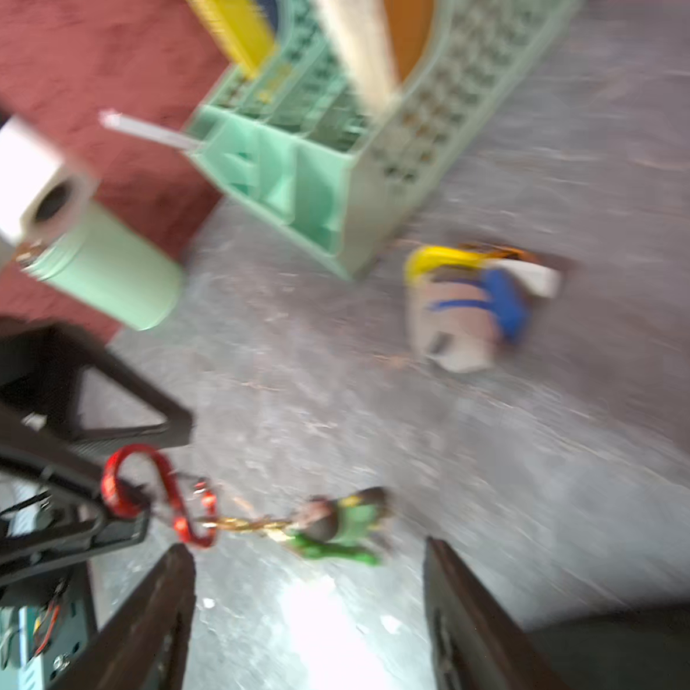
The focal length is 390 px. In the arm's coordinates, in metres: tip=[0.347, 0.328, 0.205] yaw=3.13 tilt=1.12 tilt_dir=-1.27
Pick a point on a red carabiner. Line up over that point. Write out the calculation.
Red carabiner: at (117, 501)
Where the gripper would land: (480, 591)
Offset right in the picture ≈ -0.056 m
Offset up in the picture ≈ 0.016 m
Picture right, in the arm's axes = (cos(yaw), sin(yaw)) = (cos(3.13), sin(3.13)) = (-1.000, 0.012)
Picture up, in the arm's axes = (-sin(yaw), cos(yaw)) = (-0.012, -1.000)
Move = offset right × picture right + offset up × picture up = -0.056 × (-1.000, 0.012) + 0.016 × (-0.012, -1.000) = (0.056, -0.017) m
New position = tip + move = (0.347, 0.328) + (0.056, -0.017) = (0.403, 0.311) m
Distance to move = √(0.056² + (-0.017)²) = 0.059 m
Lined up already (within 0.02 m)? 0.059 ≥ 0.02, so no
